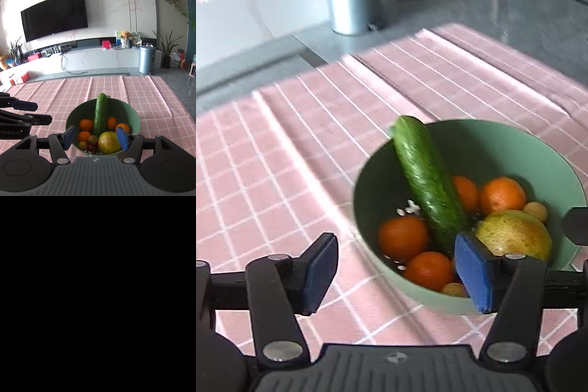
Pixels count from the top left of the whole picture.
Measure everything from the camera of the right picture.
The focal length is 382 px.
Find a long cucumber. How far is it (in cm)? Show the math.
Pixel: (430, 187)
Opposite edges: (411, 191), (450, 175)
Span in the image = √((450 - 411)² + (191 - 175)²) = 42 px
Physical span ≈ 3.8 cm
Distance = focal length · physical span / span in the image = 382 · 3.8 / 42 = 34.6 cm
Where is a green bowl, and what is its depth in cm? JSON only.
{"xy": [522, 146], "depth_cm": 36.0}
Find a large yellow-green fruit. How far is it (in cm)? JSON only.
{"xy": [514, 233], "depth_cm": 29.0}
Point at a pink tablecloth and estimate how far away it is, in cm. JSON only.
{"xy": [216, 177], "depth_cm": 44.4}
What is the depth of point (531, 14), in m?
1.820
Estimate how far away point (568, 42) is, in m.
1.574
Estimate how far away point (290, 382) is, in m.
0.051
